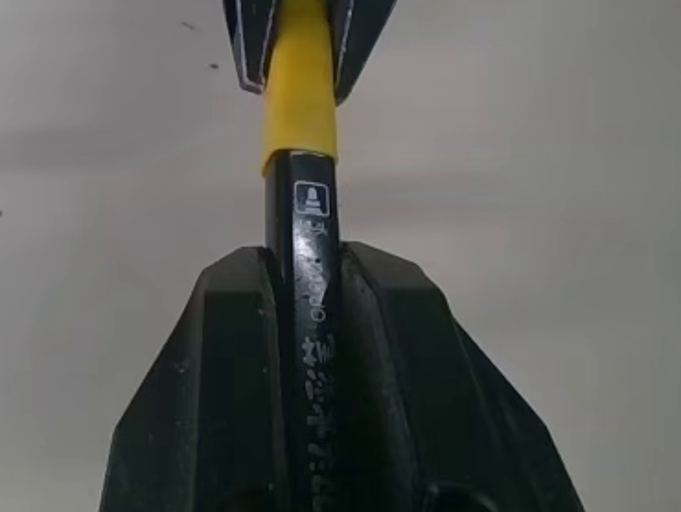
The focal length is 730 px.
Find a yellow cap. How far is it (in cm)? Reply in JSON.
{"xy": [300, 91], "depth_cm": 11.2}
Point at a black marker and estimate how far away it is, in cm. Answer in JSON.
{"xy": [311, 321], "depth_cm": 8.6}
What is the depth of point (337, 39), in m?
0.119
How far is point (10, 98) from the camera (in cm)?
19.2
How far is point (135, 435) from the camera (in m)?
0.066
